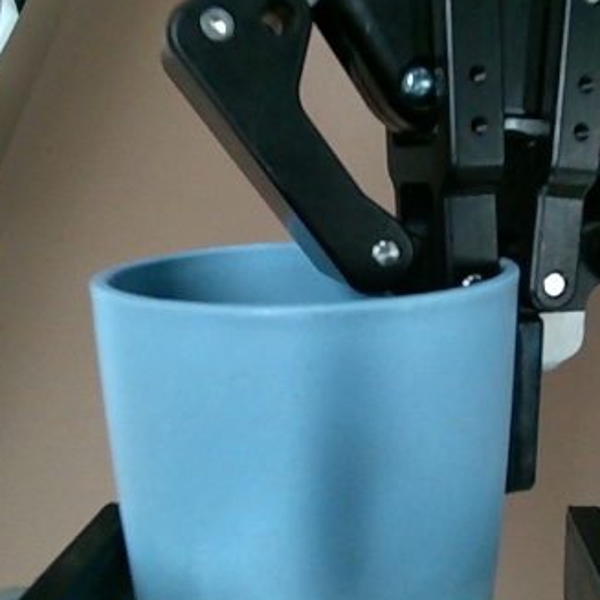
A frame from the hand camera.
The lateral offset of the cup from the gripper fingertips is 0.5 centimeters to the left.
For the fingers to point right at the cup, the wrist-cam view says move up.
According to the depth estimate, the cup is 11.3 centimeters from the camera.
